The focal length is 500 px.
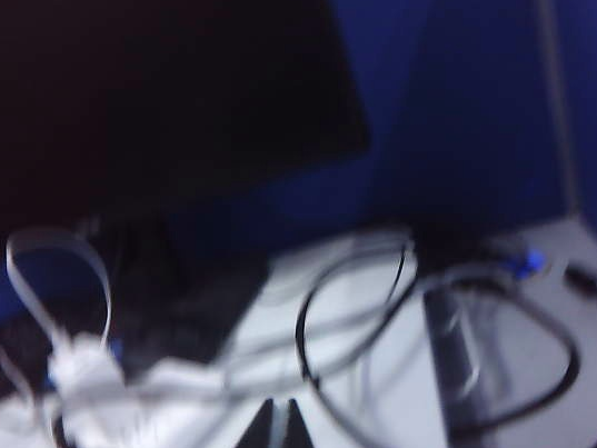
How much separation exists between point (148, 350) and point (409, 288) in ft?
0.872

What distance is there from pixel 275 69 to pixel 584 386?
375mm

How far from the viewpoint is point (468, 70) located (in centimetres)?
54.9

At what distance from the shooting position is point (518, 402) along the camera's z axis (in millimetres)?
398

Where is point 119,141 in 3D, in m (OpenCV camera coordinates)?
(-0.184, -0.085, 0.531)

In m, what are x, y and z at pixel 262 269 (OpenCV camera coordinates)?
(-0.043, 0.055, 0.617)

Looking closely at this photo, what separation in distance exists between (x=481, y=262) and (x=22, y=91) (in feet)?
1.665

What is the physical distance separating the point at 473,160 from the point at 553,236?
132 millimetres

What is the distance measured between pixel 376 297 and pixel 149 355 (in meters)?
0.231

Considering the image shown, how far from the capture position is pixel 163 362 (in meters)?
0.504

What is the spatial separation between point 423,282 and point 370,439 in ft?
0.619

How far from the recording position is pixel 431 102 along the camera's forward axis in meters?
0.571

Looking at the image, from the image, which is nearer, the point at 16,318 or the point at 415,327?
the point at 415,327

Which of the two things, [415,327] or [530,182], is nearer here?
[415,327]

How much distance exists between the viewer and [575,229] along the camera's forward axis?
591 millimetres

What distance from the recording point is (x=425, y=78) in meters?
0.559

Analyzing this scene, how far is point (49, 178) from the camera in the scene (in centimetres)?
56.8

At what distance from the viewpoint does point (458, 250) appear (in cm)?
56.2

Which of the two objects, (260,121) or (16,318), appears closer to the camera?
(260,121)

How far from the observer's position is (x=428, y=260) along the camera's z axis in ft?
1.778

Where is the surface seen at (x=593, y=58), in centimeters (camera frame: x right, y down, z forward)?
(27.0, -15.2, 44.8)
